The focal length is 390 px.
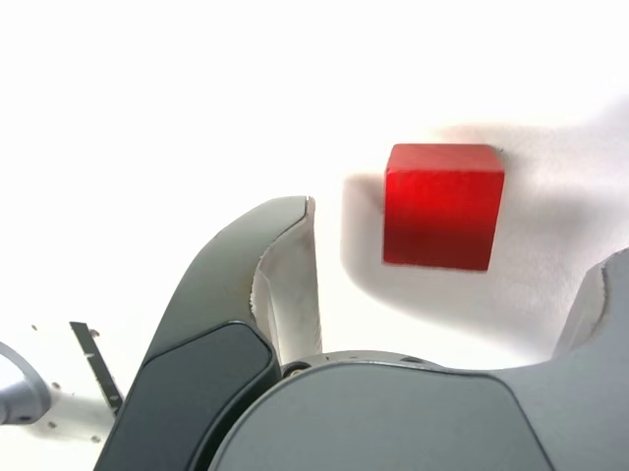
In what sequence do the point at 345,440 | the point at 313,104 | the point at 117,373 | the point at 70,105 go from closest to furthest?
the point at 345,440, the point at 313,104, the point at 70,105, the point at 117,373

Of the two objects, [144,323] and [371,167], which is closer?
[371,167]

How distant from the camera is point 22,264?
0.281 meters

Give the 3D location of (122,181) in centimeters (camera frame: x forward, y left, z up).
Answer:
(22.3, 11.1, 3.2)

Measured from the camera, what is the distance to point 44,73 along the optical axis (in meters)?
0.205

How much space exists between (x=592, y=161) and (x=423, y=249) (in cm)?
7.9

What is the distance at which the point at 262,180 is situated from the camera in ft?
0.651

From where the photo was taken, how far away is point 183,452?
5.5 centimetres

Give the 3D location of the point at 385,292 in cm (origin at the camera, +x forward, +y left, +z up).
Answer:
(20.8, -4.0, -3.1)

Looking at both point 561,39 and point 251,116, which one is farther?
point 251,116

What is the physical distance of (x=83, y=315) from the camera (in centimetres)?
28.8

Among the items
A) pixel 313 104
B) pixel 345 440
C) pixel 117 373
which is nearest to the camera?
pixel 345 440

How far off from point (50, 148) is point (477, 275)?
251mm

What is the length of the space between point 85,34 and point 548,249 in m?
0.247

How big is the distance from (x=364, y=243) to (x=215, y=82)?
0.108 m

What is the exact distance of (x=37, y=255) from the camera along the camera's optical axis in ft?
0.893

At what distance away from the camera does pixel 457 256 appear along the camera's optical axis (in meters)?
0.147

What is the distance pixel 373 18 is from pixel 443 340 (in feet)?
0.539

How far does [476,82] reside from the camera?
6.04 inches

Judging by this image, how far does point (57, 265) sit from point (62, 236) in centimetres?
2.8

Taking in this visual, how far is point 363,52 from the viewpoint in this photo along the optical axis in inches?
6.30

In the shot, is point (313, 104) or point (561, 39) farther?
point (313, 104)

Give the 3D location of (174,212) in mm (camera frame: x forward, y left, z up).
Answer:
(223, 80, 14)
